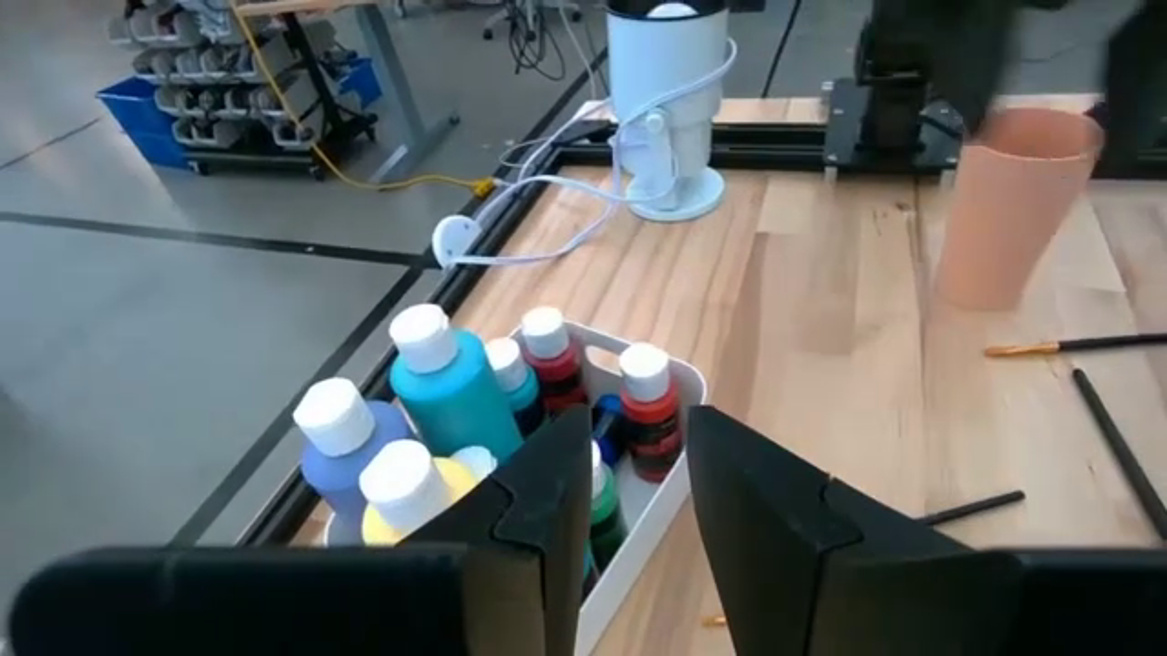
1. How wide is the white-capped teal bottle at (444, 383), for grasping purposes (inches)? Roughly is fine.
2 inches
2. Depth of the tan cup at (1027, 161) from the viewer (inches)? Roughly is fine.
It's roughly 14 inches from the lens.
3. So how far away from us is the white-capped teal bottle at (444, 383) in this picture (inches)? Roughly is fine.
Its depth is about 11 inches.
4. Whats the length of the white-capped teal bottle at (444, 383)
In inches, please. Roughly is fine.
Approximately 3 inches.
